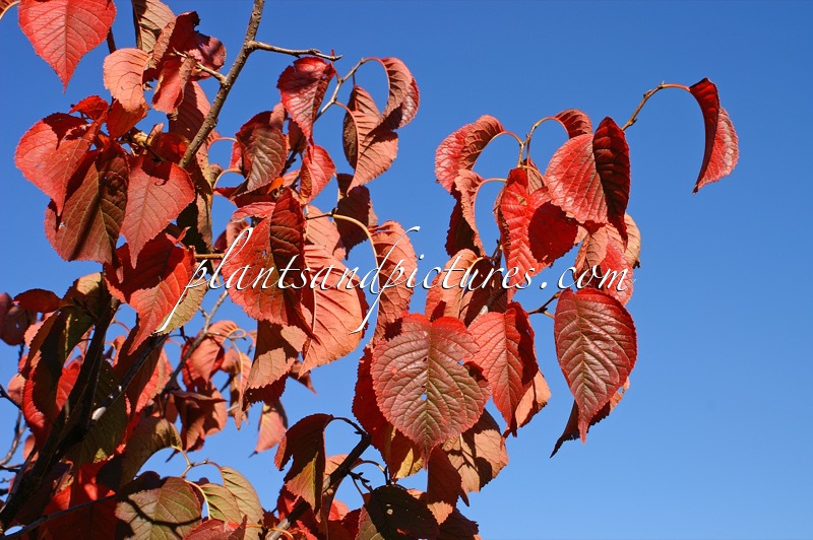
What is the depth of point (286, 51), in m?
0.89
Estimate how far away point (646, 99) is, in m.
0.97
